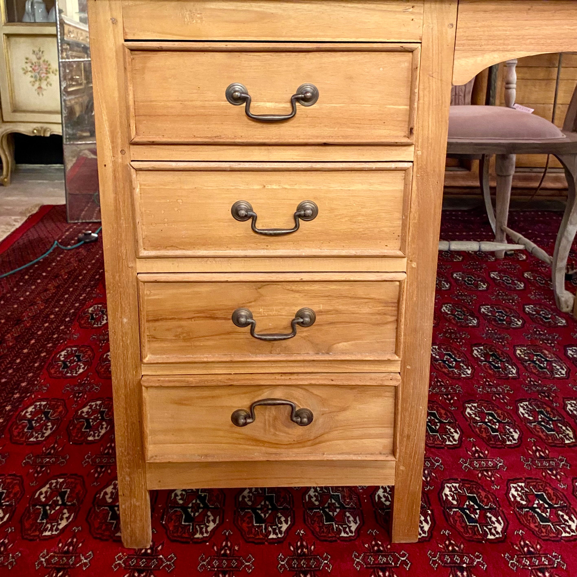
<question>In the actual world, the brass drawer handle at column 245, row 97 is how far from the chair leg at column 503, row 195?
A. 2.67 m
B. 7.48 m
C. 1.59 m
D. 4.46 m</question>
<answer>C.</answer>
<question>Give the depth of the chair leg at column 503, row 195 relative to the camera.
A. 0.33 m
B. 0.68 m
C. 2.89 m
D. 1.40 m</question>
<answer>C.</answer>
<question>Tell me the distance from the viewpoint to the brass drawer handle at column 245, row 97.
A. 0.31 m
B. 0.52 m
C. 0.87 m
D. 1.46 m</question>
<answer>D.</answer>
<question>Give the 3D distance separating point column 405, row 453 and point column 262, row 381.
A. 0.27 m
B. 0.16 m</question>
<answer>A.</answer>
